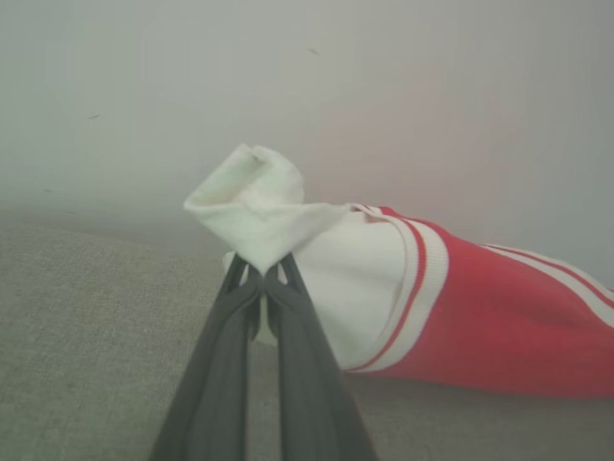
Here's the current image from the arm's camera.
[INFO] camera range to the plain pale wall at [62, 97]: 30.9 centimeters
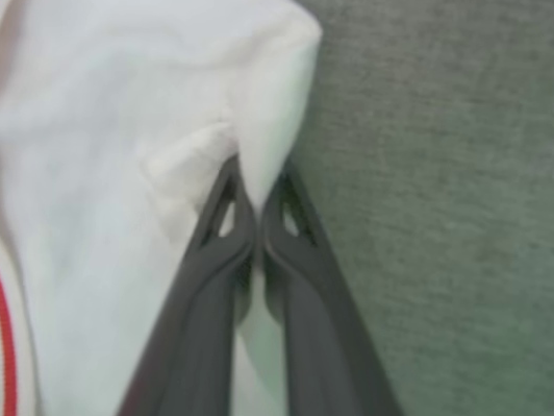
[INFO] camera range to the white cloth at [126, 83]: 10.1 centimeters
